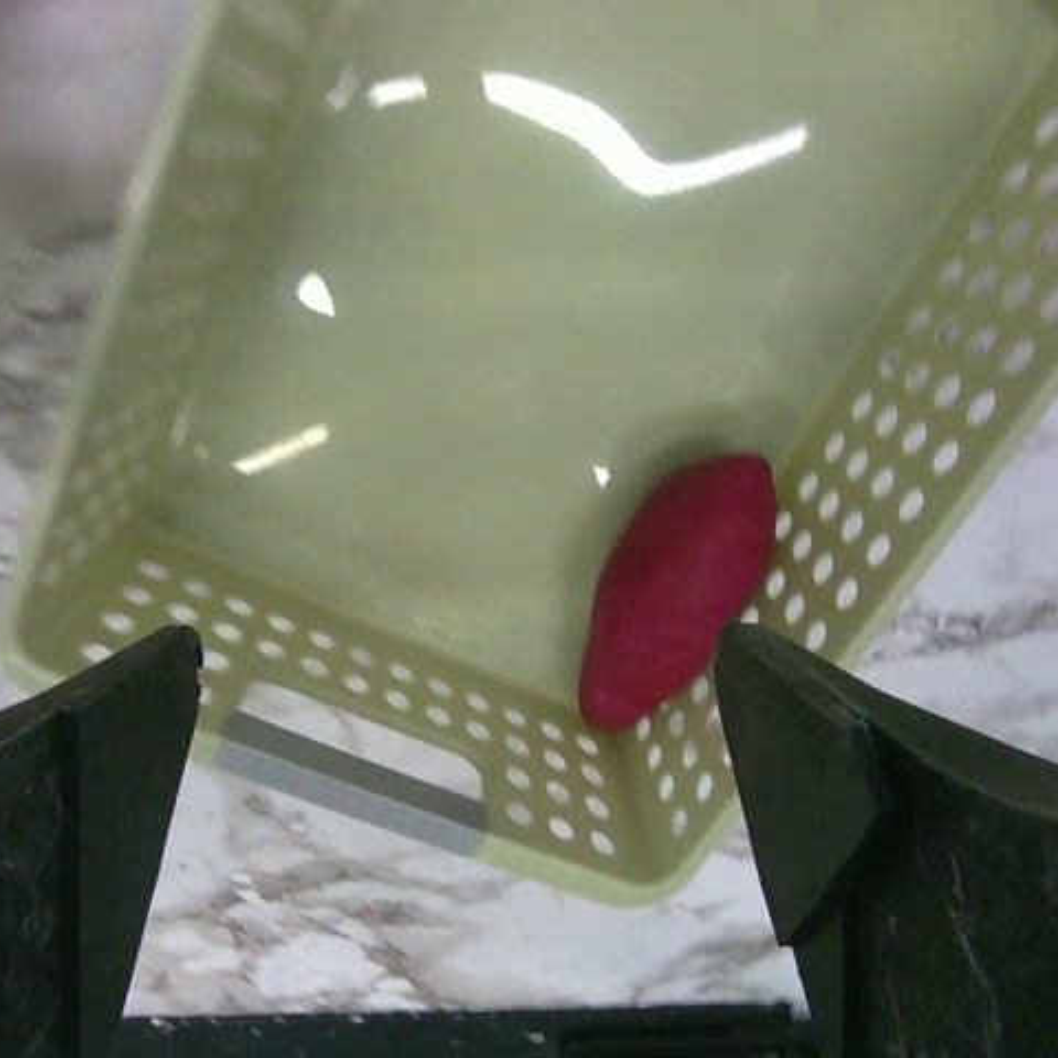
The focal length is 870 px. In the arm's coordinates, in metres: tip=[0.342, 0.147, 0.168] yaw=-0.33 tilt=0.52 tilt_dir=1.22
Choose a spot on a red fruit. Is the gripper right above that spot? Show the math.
Red fruit: pixel (693, 556)
Spot straight below the gripper: (463, 430)
Error right in the image ≈ 0.068 m
Error up in the image ≈ -0.029 m
Image right, in the arm's axes = (cos(yaw), sin(yaw)) = (cos(-0.33), sin(-0.33)) = (0.946, -0.324)
Image up, in the arm's axes = (-sin(yaw), cos(yaw)) = (0.324, 0.946)
Move = error right × image right + error up × image up = 0.068 × (0.946, -0.324) + (-0.029) × (0.324, 0.946) = (0.055, -0.049) m
Goal = tip + move = (0.342, 0.147) + (0.055, -0.049) = (0.397, 0.098) m
Length of the move = √(0.055² + (-0.049)²) = 0.074 m
Lined up (within 0.02 m)? 0.074 ≥ 0.02, so no
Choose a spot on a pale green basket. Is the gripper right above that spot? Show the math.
Pale green basket: pixel (887, 424)
Spot straight below the gripper: (463, 430)
Error right in the image ≈ 0.127 m
Error up in the image ≈ 0.009 m
Image right, in the arm's axes = (cos(yaw), sin(yaw)) = (cos(-0.33), sin(-0.33)) = (0.946, -0.324)
Image up, in the arm's axes = (-sin(yaw), cos(yaw)) = (0.324, 0.946)
Move = error right × image right + error up × image up = 0.127 × (0.946, -0.324) + 0.009 × (0.324, 0.946) = (0.123, -0.033) m
Goal = tip + move = (0.342, 0.147) + (0.123, -0.033) = (0.465, 0.114) m
Length of the move = √(0.123² + (-0.033)²) = 0.127 m
Lined up (within 0.02 m)? 0.127 ≥ 0.02, so no
